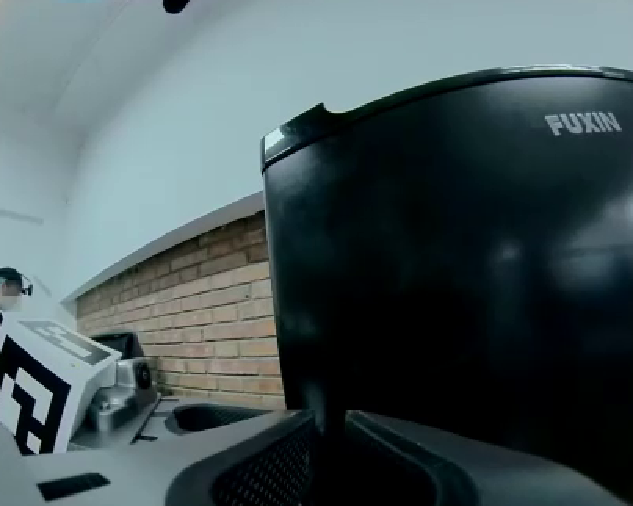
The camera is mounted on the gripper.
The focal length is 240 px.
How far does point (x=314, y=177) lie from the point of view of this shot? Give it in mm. 149
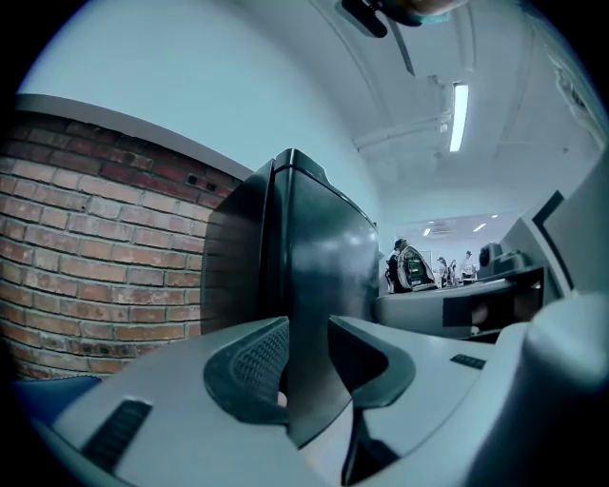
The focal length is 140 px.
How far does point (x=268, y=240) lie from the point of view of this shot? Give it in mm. 160
